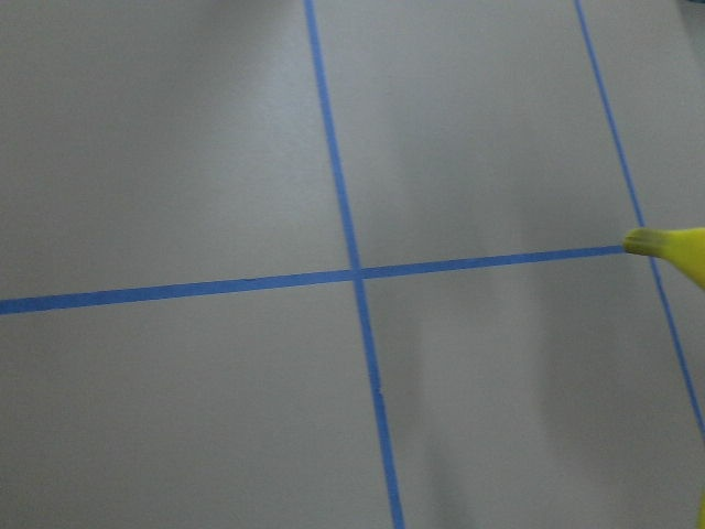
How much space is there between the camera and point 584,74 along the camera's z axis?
2.013 feet

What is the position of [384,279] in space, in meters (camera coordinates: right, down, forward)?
(0.029, 0.011, 0.455)

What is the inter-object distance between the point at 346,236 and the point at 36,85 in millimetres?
271

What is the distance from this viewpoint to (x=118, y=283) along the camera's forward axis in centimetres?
38.0

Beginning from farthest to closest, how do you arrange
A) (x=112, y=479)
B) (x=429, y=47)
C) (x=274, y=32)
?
(x=429, y=47) → (x=274, y=32) → (x=112, y=479)

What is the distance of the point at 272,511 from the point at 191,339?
0.141 meters

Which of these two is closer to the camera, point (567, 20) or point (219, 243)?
point (219, 243)

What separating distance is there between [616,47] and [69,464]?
73.2cm

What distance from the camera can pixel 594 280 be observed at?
53.9 centimetres

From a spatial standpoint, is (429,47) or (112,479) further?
(429,47)

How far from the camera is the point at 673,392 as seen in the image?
53.9cm

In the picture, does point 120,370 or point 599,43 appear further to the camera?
point 599,43

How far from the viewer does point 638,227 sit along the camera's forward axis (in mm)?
581

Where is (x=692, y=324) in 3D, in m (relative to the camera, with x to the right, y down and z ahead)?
(0.382, 0.065, 0.573)

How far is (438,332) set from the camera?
0.461 meters

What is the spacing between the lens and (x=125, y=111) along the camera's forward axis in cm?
41.3

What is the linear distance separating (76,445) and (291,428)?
0.487ft

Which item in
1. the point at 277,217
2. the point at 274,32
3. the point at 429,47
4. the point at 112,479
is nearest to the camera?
the point at 112,479

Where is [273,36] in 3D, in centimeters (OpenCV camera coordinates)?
(-7.4, -21.5, 47.9)

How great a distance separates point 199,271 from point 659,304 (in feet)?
1.597

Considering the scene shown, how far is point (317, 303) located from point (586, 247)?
1.010 ft

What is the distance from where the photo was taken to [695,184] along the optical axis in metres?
0.635

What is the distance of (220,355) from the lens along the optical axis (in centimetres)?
39.2
